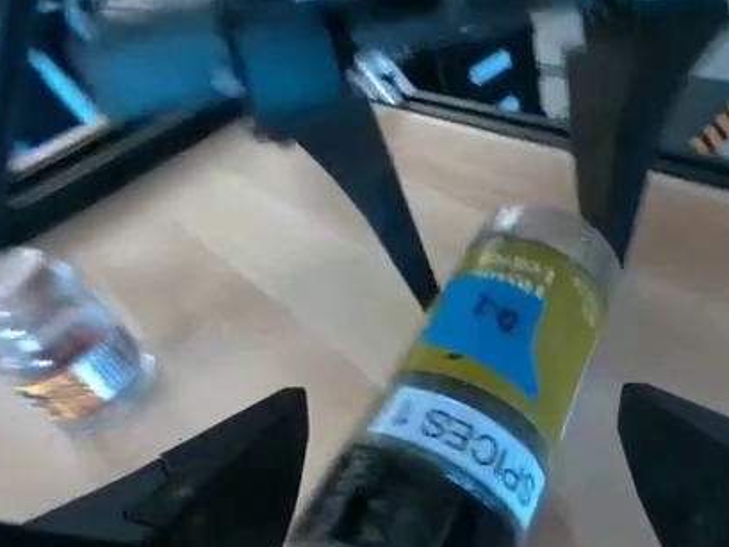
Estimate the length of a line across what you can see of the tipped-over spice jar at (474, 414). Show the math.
Real size ≈ 3.7 cm
Endpoints: (399, 368), (548, 460)
Size in pixels = √((548 − 399)² + (460 − 368)²) = 175 px
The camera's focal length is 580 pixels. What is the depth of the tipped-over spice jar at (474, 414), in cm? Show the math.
Distance = focal length × real size ÷ size in pixels = 580 × 3.7 ÷ 175 = 12.3 cm
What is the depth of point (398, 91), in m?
0.349
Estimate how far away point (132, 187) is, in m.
0.367
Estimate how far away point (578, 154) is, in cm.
17.4
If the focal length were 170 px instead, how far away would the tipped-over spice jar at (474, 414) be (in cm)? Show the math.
Distance = focal length × real size ÷ size in pixels = 170 × 3.7 ÷ 175 = 3.6 cm
